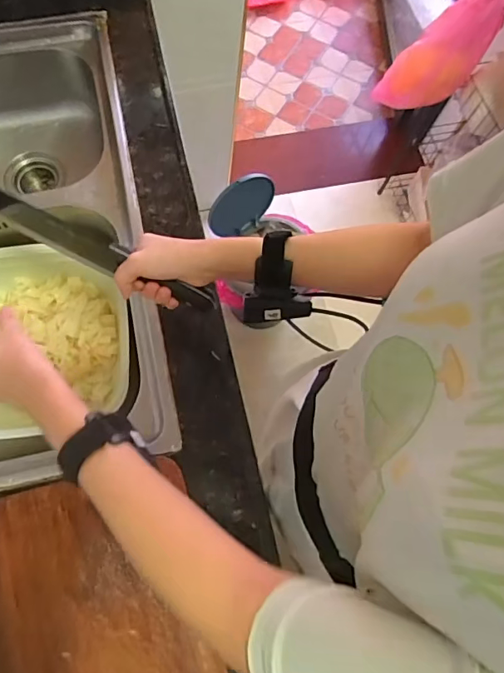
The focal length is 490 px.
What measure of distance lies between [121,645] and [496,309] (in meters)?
0.456

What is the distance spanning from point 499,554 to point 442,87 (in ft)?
3.978

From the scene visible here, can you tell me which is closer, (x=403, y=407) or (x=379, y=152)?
(x=403, y=407)

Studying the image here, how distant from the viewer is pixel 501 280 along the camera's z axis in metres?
0.252

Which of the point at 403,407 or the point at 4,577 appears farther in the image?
the point at 4,577

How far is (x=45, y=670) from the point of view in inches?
18.62

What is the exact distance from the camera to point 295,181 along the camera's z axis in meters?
1.825

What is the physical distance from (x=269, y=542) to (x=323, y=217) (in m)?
1.249

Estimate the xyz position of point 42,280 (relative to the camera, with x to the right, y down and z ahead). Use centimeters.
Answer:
(-34.5, -9.4, 77.7)

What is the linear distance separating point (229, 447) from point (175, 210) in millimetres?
324

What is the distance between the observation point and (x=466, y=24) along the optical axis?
3.350 feet

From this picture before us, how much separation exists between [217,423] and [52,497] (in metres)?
0.192

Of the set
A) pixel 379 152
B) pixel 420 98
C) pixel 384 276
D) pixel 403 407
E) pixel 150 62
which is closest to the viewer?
pixel 403 407

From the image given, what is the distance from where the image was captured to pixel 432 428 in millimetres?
254

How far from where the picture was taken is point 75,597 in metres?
0.493

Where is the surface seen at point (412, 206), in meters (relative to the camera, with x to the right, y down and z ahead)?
(0.502, -0.418, 1.573)

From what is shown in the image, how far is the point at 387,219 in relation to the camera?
1613 millimetres

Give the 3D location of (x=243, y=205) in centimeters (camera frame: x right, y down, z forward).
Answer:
(-2.4, -32.1, 116.9)

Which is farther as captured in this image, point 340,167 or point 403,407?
point 340,167

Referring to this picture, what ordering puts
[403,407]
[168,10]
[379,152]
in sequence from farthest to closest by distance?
1. [379,152]
2. [168,10]
3. [403,407]

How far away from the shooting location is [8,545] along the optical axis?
49.2cm

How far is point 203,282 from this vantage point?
0.506 m

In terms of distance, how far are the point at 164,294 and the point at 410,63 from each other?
0.966 meters
